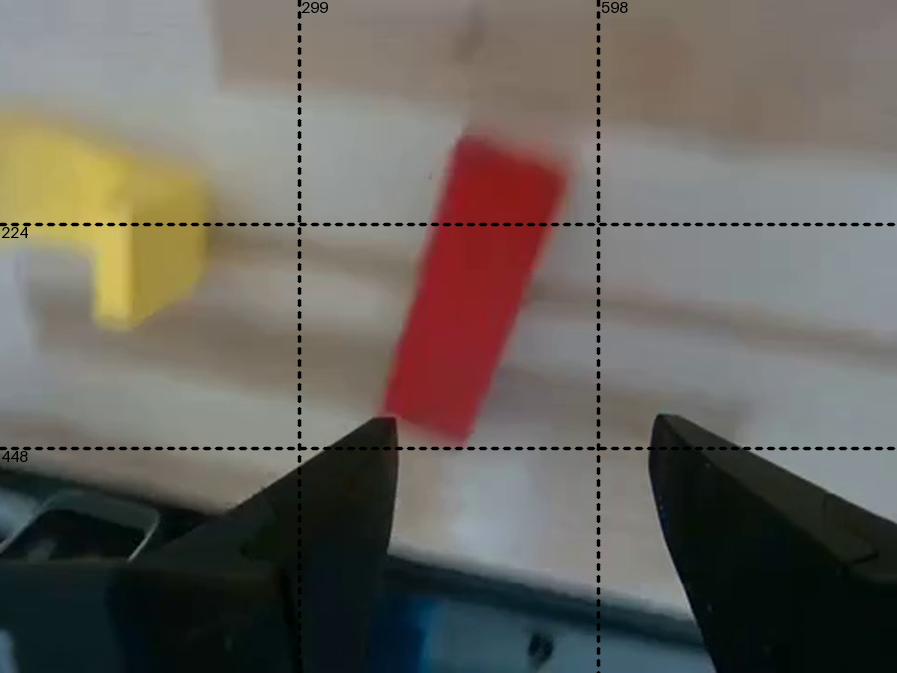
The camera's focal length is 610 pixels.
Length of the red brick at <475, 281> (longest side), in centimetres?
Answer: 7.5 cm
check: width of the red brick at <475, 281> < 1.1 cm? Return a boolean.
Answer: False
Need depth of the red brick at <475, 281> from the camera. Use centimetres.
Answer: 13.8 cm
